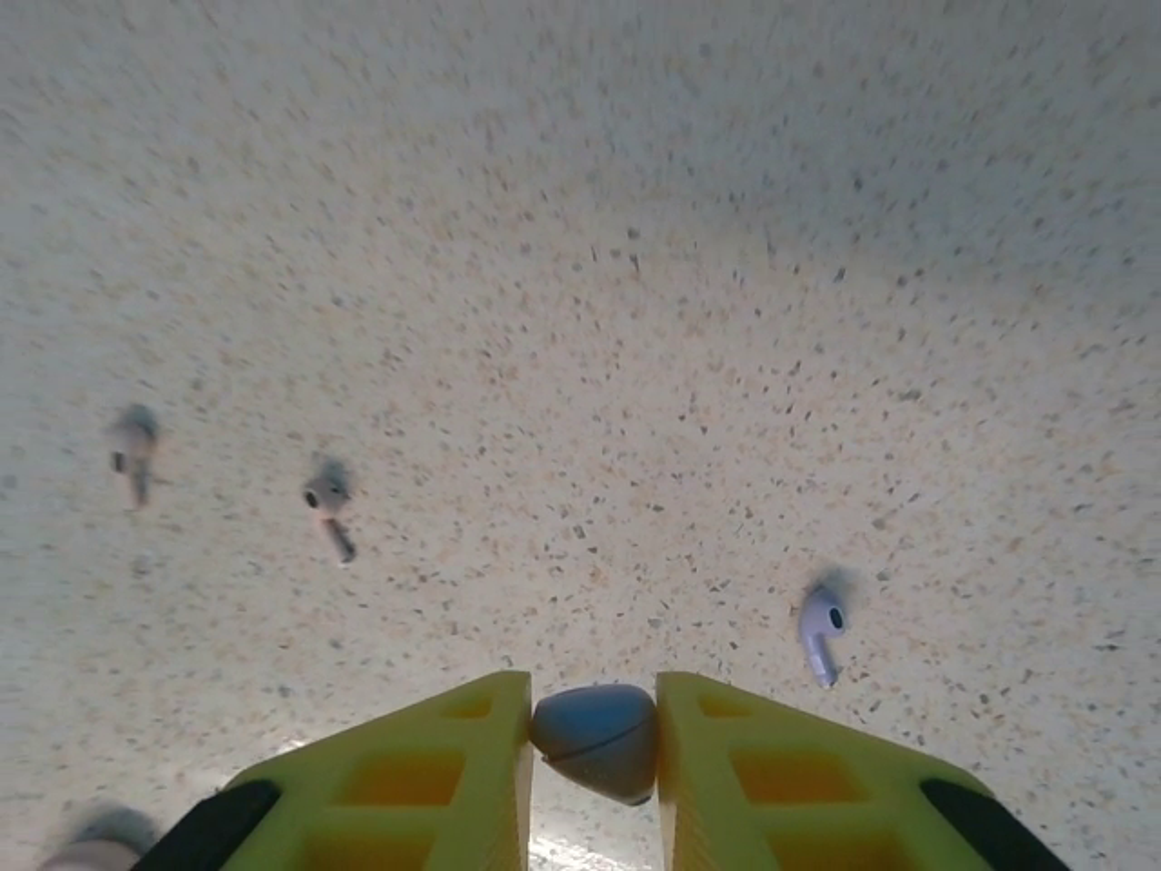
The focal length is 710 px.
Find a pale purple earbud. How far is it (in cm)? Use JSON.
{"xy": [820, 617], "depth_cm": 22.9}
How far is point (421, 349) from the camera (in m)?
0.26
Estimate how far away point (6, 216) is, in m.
0.28
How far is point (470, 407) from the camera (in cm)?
25.3
